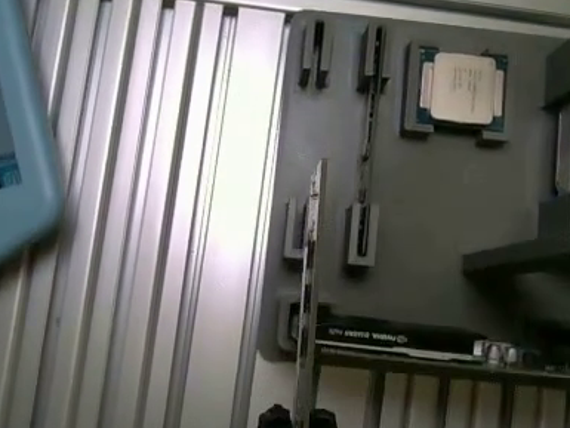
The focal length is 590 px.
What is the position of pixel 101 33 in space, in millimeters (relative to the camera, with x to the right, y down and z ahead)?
(-118, -115, 375)

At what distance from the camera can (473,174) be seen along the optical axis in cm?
36.1

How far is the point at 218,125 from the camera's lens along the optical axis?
14.44 inches

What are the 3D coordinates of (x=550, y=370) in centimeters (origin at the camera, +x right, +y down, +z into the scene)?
(12.3, 7.3, 27.3)

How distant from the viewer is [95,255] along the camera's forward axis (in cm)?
34.6

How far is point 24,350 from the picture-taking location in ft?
1.089

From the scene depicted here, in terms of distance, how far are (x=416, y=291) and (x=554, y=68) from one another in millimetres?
157

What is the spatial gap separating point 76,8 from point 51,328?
202 mm

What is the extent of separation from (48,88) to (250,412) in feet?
0.769

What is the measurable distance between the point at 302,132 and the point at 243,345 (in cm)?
13.3

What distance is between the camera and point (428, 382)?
13.75 inches

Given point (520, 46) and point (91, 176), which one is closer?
point (91, 176)

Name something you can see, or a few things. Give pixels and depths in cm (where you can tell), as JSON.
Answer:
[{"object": "card", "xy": [413, 338], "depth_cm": 27.2}, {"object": "processor", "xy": [465, 83], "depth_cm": 35.6}, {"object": "ram", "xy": [310, 271]}, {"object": "parts tray", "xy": [443, 227], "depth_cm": 35.4}]

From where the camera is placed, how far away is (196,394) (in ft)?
1.105

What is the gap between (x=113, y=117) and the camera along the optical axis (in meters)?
0.361

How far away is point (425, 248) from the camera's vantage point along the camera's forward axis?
0.351 m

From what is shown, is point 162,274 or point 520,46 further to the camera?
point 520,46
